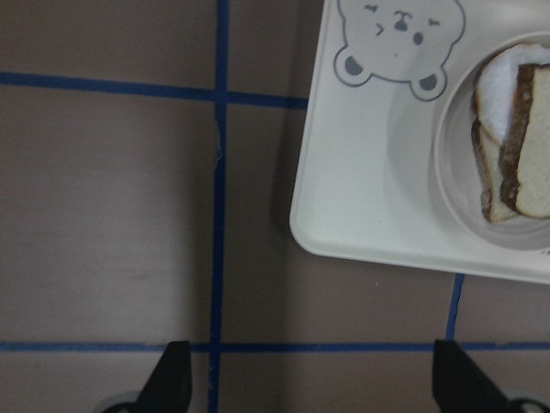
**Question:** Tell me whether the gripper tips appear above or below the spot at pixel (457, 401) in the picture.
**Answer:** above

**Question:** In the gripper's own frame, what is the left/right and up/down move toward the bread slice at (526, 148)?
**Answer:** 192 mm to the right, 87 mm up

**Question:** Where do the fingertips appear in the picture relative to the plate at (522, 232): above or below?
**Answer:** below

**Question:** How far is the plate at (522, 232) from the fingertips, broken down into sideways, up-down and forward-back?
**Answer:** 228 mm to the right, 7 mm up, 237 mm forward

